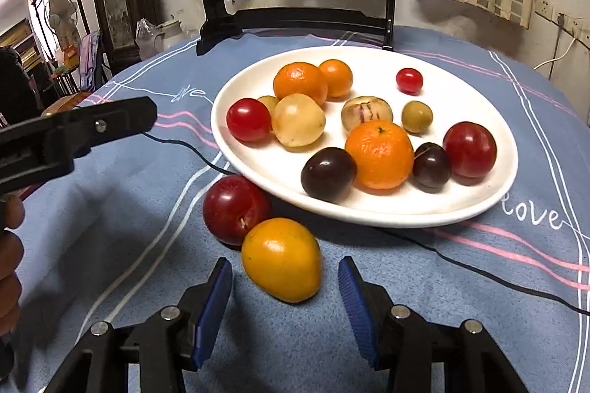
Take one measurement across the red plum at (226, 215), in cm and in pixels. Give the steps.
Actual size ≈ 3.5 cm
Edge pixels: (210, 232), (256, 186)
Size in the image = √((256 - 210)² + (232 - 186)²) = 65 px
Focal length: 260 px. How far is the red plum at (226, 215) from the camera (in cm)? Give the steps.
Depth = focal length × actual size / size in the image = 260 × 3.5 / 65 = 14.0 cm
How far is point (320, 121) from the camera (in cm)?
17.0
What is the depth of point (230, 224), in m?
0.13
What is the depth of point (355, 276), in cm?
10.0
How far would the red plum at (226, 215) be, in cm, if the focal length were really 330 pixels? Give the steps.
Depth = focal length × actual size / size in the image = 330 × 3.5 / 65 = 17.8 cm
